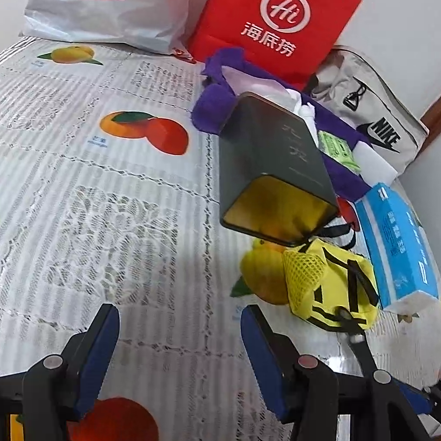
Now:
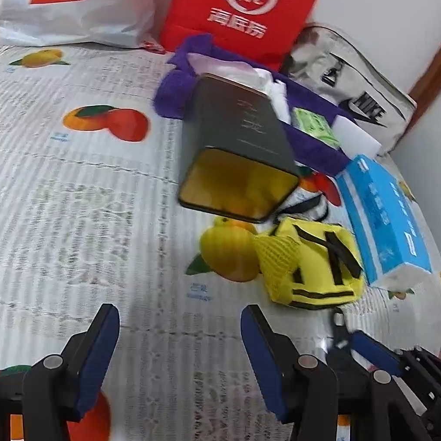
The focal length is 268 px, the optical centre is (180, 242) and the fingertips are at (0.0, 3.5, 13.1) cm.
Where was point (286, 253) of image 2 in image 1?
[309, 269]
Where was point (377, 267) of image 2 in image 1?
[391, 292]
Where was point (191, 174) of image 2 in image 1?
[240, 197]
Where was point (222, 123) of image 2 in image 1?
[274, 150]
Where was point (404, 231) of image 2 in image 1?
[418, 260]
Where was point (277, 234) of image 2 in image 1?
[304, 251]
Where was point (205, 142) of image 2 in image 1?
[261, 168]
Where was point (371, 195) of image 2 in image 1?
[389, 223]
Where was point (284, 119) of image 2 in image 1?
[317, 144]
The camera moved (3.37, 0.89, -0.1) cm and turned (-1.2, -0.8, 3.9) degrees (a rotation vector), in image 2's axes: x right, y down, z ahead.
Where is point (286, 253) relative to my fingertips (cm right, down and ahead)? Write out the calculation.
In image 1: (309, 269)
Lens distortion: too large to triangulate
Estimated depth ≈ 17.5 cm
Right of the camera ≈ 7.3 cm
Down from the camera ≈ 0.8 cm
Offset = (right, down, depth) − fingertips = (7.3, 0.8, 17.5) − (0.0, 3.5, 13.1) = (7.3, -2.7, 4.4) cm
Would the fingertips close on that exact spot? no
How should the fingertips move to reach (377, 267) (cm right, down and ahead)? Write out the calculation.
In image 1: (391, 292)
Lens distortion: too large to triangulate
Estimated depth ≈ 22.1 cm
Right of the camera ≈ 20.4 cm
Down from the camera ≈ 2.6 cm
Offset = (right, down, depth) − fingertips = (20.4, 2.6, 22.1) − (0.0, 3.5, 13.1) = (20.4, -0.9, 9.0) cm
Would the fingertips close on that exact spot? no
